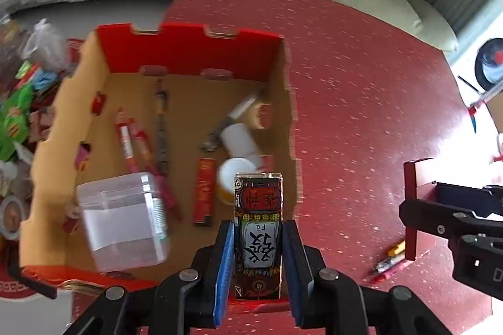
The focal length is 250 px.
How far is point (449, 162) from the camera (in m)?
0.377
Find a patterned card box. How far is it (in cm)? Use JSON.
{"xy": [258, 233], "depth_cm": 11.1}
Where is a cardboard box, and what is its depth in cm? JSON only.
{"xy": [287, 133], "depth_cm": 24.8}
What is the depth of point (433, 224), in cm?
11.2
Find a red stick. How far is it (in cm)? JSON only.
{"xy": [203, 191], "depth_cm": 25.4}
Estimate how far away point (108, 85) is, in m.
0.277
